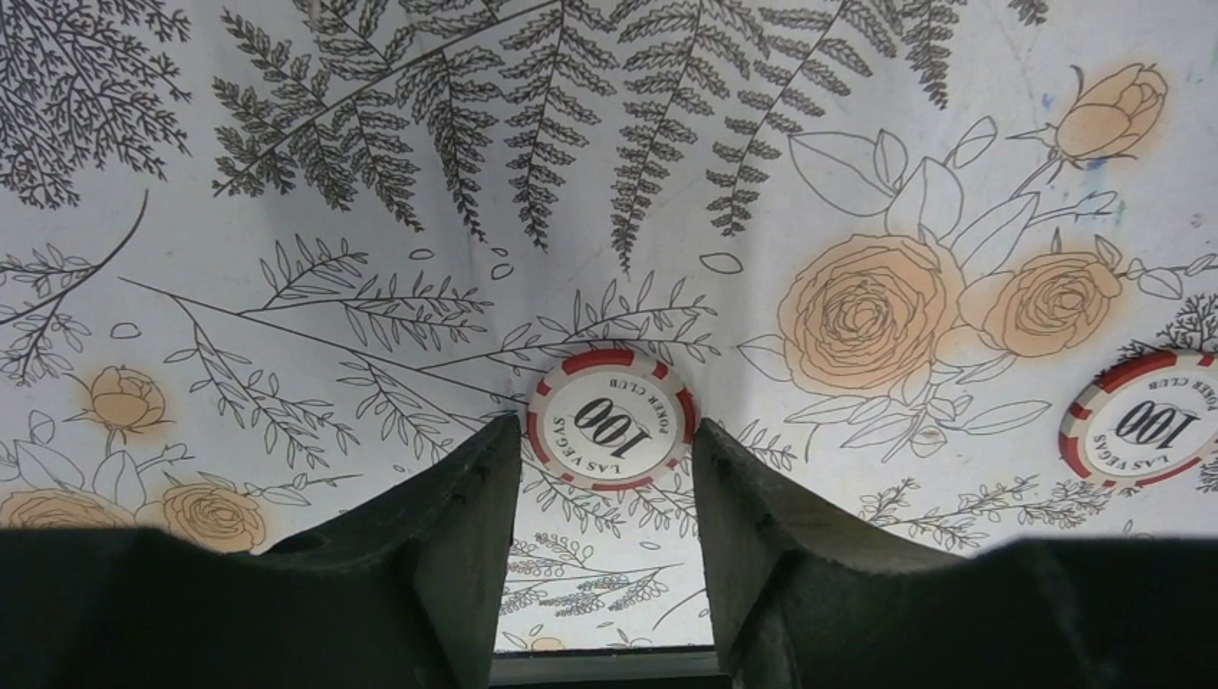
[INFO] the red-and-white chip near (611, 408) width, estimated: 0.040m.
